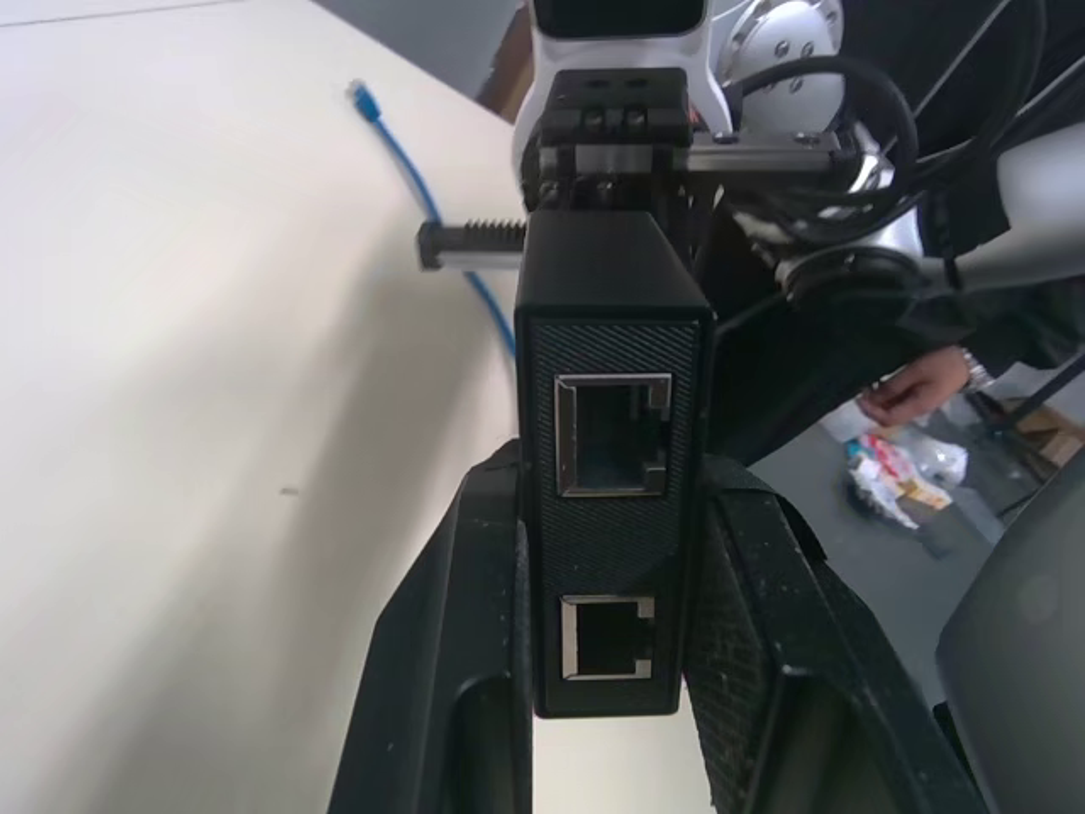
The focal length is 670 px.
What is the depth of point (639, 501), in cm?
7.7
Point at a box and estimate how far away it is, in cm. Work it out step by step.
Location: (609, 389)
Edge pixels: (524, 462), (699, 462)
Size in the image = 699 − 524 = 175 px
Real size ≈ 2.0 cm
Depth = focal length × real size ÷ size in the image = 670 × 2.0 ÷ 175 = 7.7 cm
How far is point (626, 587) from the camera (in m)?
0.080
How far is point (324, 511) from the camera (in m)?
0.212
